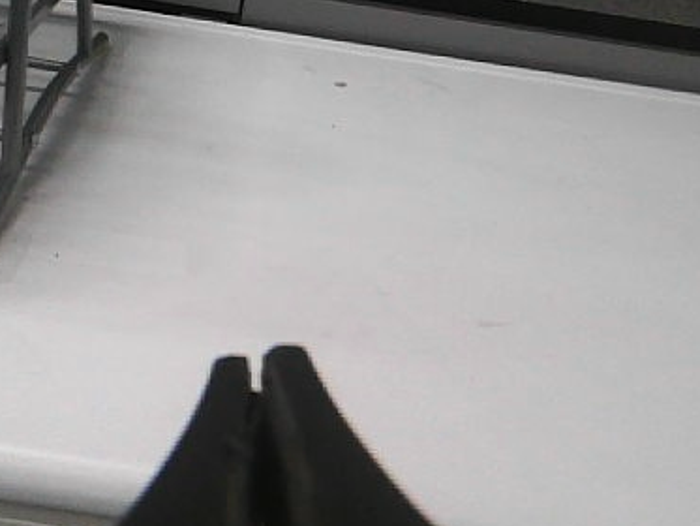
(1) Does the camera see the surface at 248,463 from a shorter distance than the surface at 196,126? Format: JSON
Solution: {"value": true}
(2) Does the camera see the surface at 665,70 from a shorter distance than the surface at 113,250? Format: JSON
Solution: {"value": false}
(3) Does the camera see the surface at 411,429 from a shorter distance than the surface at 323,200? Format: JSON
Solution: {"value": true}
